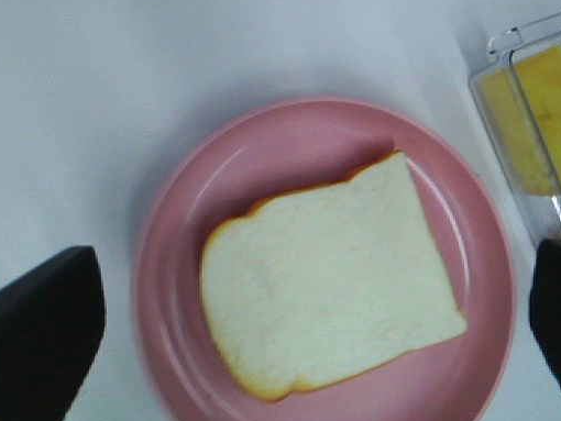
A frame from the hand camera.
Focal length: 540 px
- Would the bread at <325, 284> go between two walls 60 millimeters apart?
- nope
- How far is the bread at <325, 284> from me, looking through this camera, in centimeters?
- Around 28.4 centimeters.
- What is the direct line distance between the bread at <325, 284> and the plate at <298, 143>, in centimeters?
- approx 8.0 centimeters
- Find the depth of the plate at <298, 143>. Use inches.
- Estimated at 12.3 inches.
